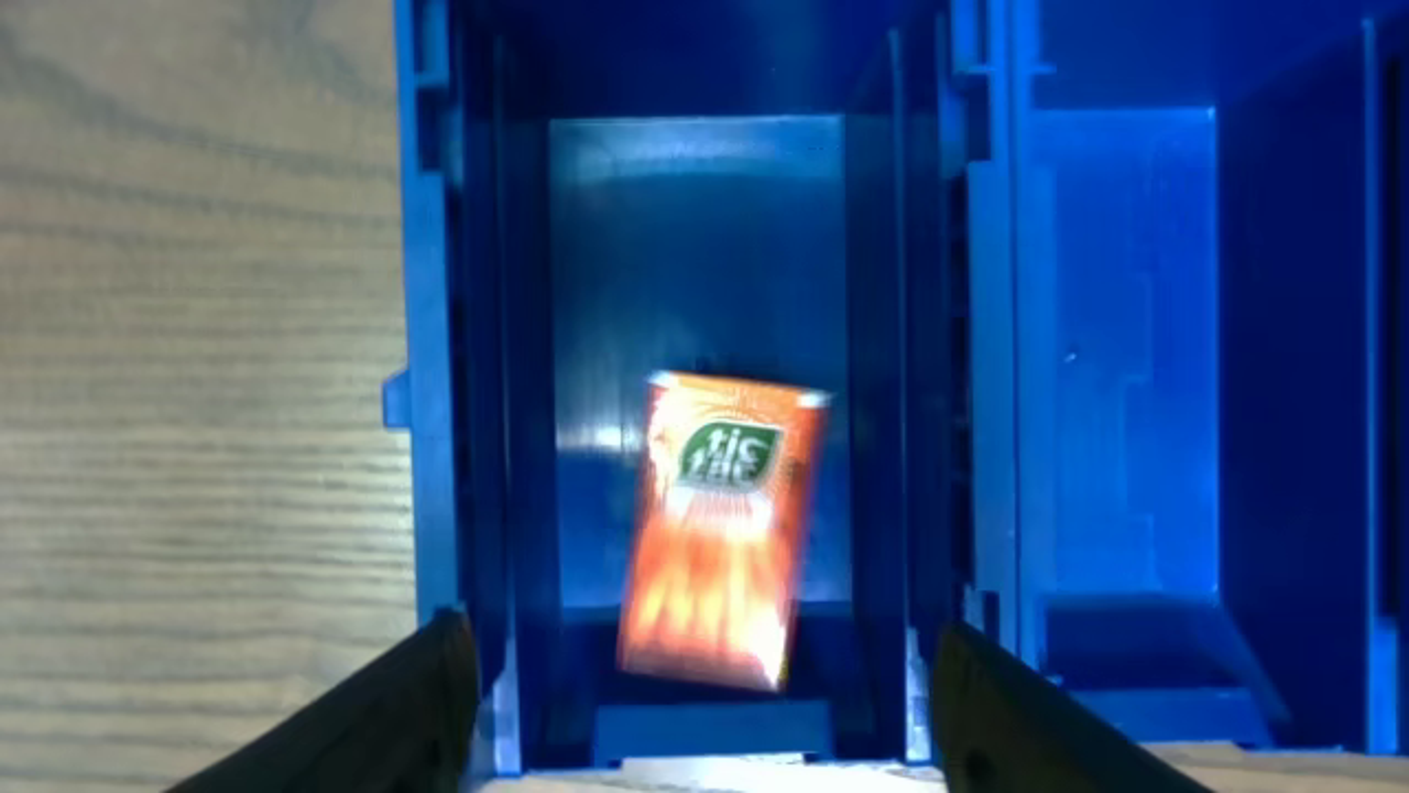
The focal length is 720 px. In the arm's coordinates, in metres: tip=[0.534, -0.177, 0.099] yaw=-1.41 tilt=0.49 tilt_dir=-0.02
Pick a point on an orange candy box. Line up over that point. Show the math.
Orange candy box: at (721, 529)
Going straight down, the gripper lands at: (680, 557)
Error right in the picture ≈ 0.009 m
Error up in the picture ≈ 0.007 m
Picture right, in the arm's axes = (cos(yaw), sin(yaw)) = (cos(-1.41), sin(-1.41)) = (0.160, -0.987)
Picture up, in the arm's axes = (-sin(yaw), cos(yaw)) = (0.987, 0.160)
Move = error right * picture right + error up * picture up = 0.009 * (0.160, -0.987) + 0.007 * (0.987, 0.160) = (0.008, -0.008) m
New position = tip + move = (0.534, -0.177) + (0.008, -0.008) = (0.542, -0.185) m
Distance to move = sqrt(0.008^2 + (-0.008)^2) = 0.011 m
Lined up to begin with (within 0.02 m)? 0.011 < 0.02, so yes
